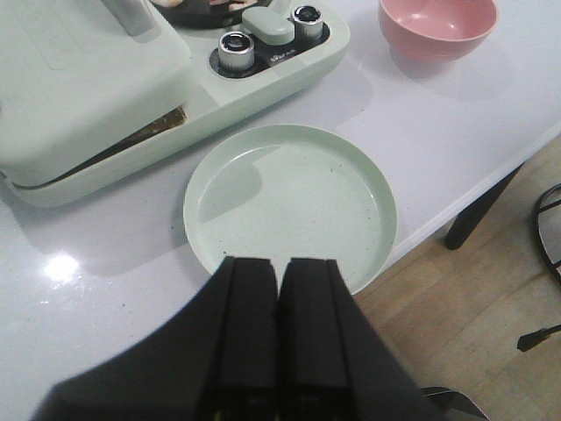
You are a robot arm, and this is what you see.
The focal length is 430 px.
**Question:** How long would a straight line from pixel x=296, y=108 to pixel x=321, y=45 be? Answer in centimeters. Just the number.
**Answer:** 7.0

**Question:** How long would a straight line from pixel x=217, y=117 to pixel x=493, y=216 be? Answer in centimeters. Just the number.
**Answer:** 124.7

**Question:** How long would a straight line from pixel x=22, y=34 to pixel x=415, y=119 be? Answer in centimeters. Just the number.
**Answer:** 37.6

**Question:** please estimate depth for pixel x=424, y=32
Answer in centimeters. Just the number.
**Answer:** 52.9

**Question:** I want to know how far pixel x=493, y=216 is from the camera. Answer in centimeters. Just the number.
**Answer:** 138.4

